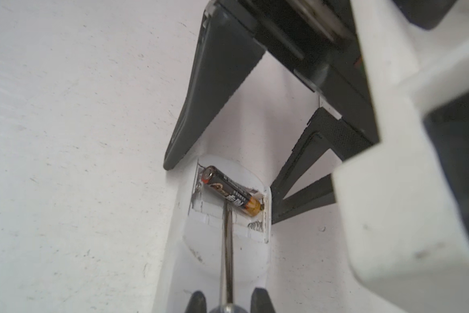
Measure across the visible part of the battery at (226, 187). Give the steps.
True span: about 3.8 cm
Opposite edges: (203, 170), (259, 211)
Apparent span = sqrt((259 - 203)^2 + (211 - 170)^2) = 69 px
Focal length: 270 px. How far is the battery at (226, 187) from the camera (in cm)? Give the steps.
Depth = focal length * true span / apparent span = 270 * 3.8 / 69 = 14.9 cm
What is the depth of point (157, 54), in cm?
19.3
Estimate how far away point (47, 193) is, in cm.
12.2
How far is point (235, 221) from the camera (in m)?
0.141
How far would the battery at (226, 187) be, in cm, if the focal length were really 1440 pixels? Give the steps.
Depth = focal length * true span / apparent span = 1440 * 3.8 / 69 = 79.3 cm
